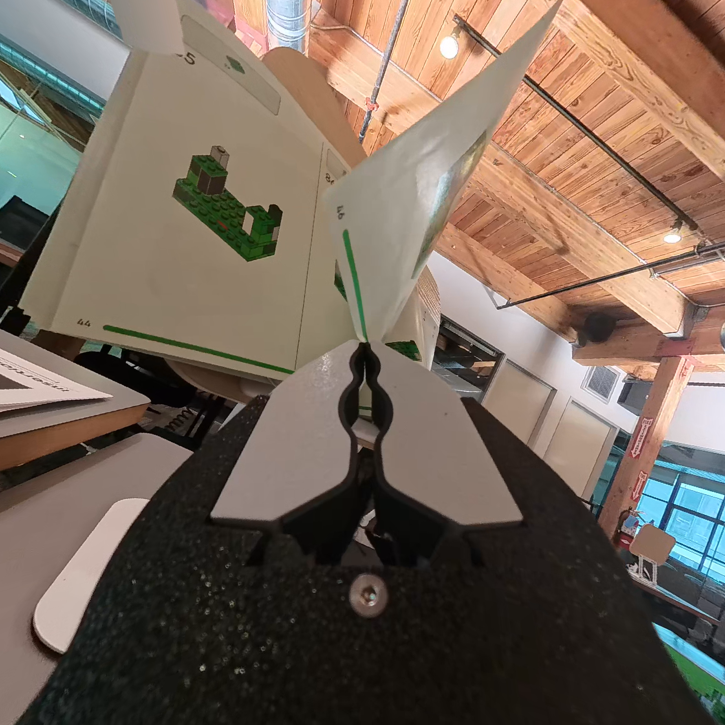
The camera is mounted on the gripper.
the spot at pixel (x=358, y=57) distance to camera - 2617 millimetres
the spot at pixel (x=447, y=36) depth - 2120 millimetres
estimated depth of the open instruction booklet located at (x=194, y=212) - 159 millimetres
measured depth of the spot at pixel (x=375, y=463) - 75 millimetres
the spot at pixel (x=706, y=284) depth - 3086 millimetres
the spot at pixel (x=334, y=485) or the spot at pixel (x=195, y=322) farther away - The spot at pixel (x=195, y=322)
